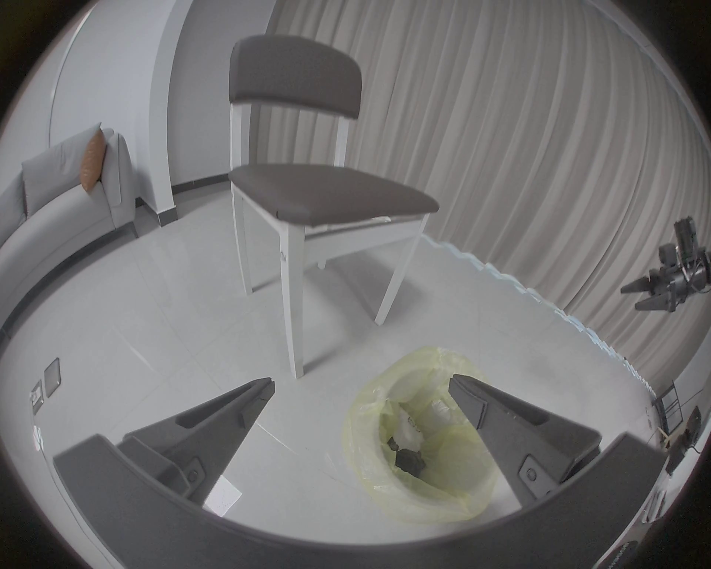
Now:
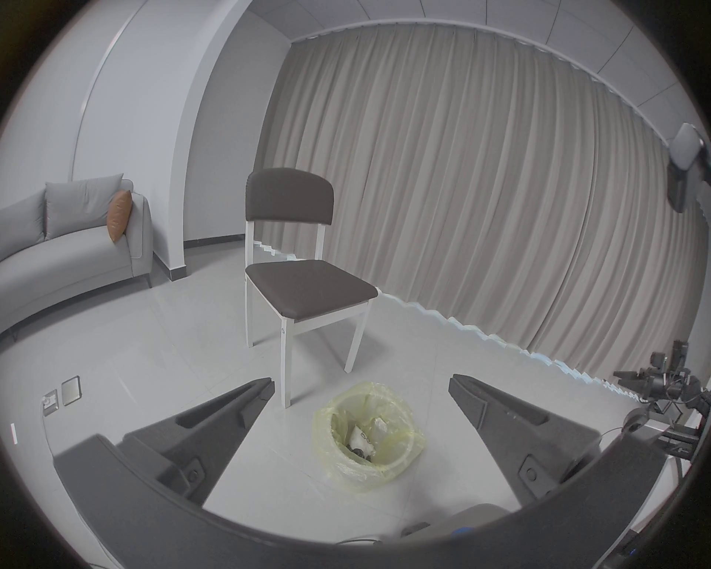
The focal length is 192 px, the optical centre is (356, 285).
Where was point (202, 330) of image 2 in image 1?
[189, 278]
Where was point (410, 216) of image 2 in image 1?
[448, 138]
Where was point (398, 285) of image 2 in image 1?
[429, 223]
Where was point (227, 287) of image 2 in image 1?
[223, 225]
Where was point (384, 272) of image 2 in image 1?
hidden
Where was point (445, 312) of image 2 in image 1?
[483, 257]
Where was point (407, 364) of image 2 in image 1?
[449, 315]
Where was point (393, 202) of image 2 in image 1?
[427, 120]
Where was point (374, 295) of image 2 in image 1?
[434, 209]
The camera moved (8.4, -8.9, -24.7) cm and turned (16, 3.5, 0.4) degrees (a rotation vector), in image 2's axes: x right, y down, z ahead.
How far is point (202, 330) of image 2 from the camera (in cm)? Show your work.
Match in image 1: (189, 278)
Lens distortion: too large to triangulate
Depth by eye: about 82.3 cm
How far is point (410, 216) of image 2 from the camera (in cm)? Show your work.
Match in image 1: (448, 138)
Lens distortion: too large to triangulate
Depth by eye: about 152.4 cm
